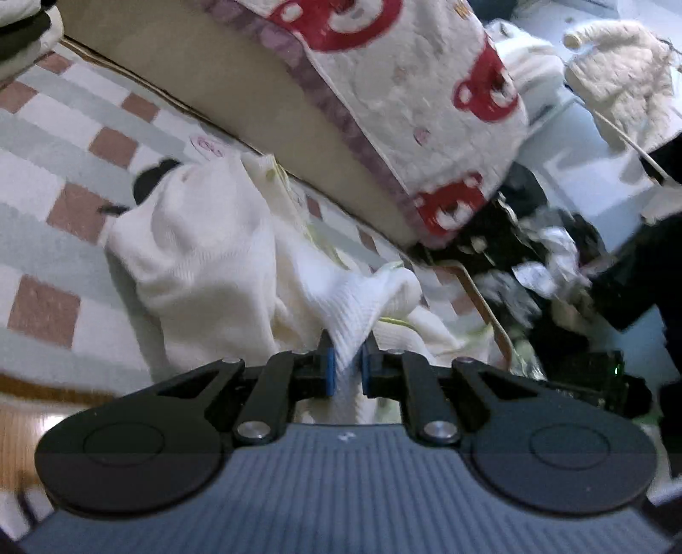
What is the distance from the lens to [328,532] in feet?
0.12

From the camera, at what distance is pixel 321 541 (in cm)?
3.5

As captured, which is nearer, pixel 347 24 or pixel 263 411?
pixel 263 411

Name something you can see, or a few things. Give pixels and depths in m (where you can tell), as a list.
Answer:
- bear quilt (409, 102): 0.593 m
- white garment (200, 260)
- checked mat (43, 200)

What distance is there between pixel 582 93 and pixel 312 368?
4.919 feet

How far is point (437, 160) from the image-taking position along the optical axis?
720 millimetres

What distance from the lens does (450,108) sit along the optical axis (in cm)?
61.7

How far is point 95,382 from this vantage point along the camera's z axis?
0.20 metres

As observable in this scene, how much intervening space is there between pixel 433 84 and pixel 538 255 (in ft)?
1.83

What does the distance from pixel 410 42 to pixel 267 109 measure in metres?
0.32

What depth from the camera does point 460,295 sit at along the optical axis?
88.6 centimetres

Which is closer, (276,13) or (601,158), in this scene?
(276,13)

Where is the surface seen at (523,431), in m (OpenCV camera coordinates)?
(0.040, 0.035, 0.057)

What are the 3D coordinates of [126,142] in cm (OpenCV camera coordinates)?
(-31.2, -18.9, 34.7)

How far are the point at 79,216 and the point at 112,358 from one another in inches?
6.29

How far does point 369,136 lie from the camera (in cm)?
63.7

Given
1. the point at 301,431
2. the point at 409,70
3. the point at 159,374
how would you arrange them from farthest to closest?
the point at 409,70 → the point at 159,374 → the point at 301,431

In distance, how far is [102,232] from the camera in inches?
10.57
